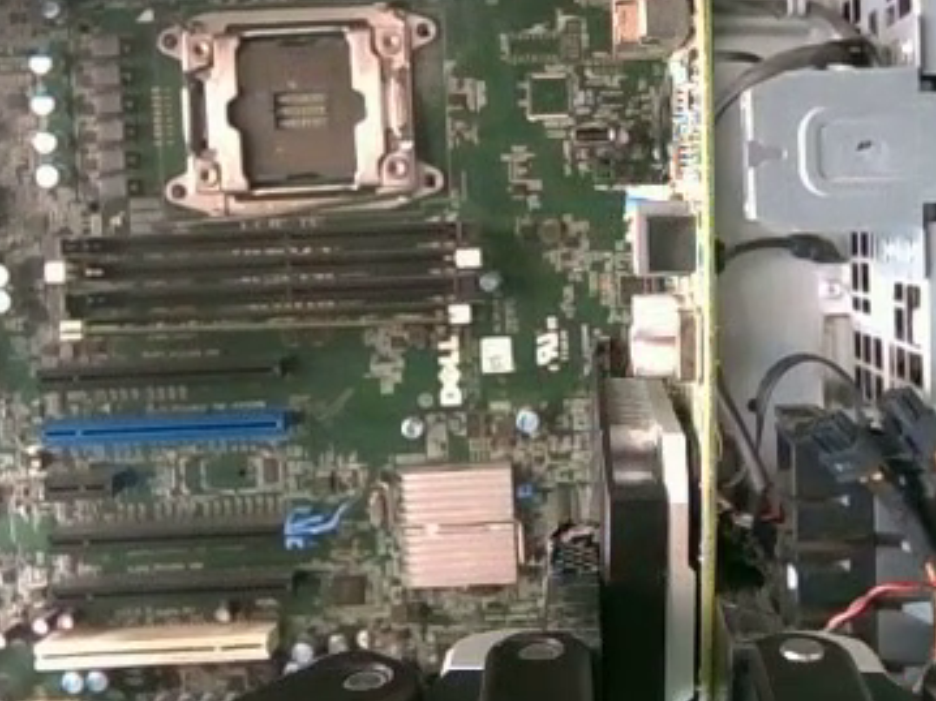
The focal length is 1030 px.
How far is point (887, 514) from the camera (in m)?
0.32
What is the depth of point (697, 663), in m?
0.13
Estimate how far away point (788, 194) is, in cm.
30.9
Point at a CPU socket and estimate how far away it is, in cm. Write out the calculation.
Location: (301, 95)
Edges: (183, 115), (412, 107)
Span in the image = √((412 − 183)² + (115 − 107)²) = 229 px
True span ≈ 8.4 cm
Depth = focal length × true span ÷ span in the image = 1030 × 8.4 ÷ 229 = 37.8 cm
